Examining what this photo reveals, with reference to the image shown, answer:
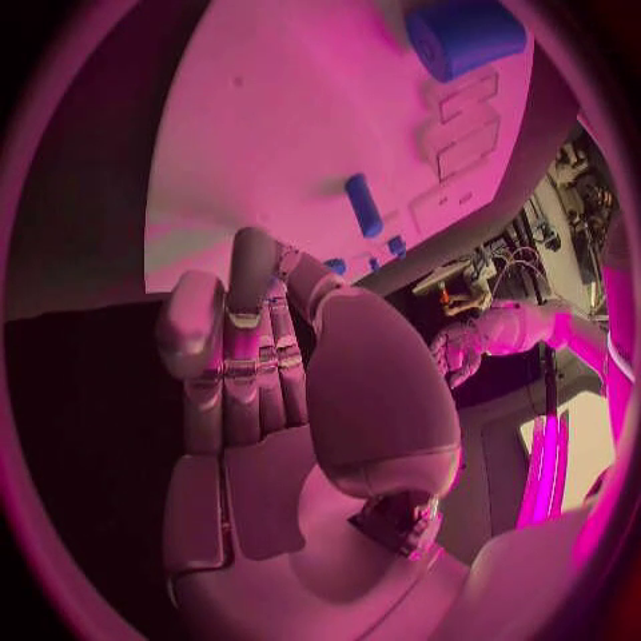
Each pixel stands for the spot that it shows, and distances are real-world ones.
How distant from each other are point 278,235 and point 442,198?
20.0 cm

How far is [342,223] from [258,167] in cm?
10.7

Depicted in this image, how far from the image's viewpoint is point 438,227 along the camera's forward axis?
0.861ft

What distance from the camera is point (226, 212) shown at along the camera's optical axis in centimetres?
11.0

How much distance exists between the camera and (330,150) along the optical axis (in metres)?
0.095

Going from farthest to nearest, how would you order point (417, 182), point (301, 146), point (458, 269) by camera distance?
point (458, 269) → point (417, 182) → point (301, 146)

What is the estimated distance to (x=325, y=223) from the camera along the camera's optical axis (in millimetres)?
167

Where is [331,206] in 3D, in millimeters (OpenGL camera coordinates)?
(15, 79, -146)

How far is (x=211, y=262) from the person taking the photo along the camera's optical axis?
0.510 ft

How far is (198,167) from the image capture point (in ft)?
0.236

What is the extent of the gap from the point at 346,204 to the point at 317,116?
0.082 meters

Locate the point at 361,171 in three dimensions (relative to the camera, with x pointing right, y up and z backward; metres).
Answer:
(0.036, 0.092, -0.119)

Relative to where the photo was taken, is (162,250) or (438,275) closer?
(162,250)

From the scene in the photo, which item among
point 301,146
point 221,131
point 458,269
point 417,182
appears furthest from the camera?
point 458,269

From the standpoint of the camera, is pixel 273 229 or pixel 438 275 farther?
pixel 438 275

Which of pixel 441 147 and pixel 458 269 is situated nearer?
pixel 441 147

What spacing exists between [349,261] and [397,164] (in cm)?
16.3

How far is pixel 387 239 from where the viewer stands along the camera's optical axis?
0.247 m

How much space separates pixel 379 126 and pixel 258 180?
8.4cm

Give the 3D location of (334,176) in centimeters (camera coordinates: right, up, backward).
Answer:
(1.5, 8.4, -11.6)

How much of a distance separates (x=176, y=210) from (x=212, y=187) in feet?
0.091

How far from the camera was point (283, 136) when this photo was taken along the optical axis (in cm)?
7.8

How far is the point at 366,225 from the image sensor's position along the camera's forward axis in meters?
0.111
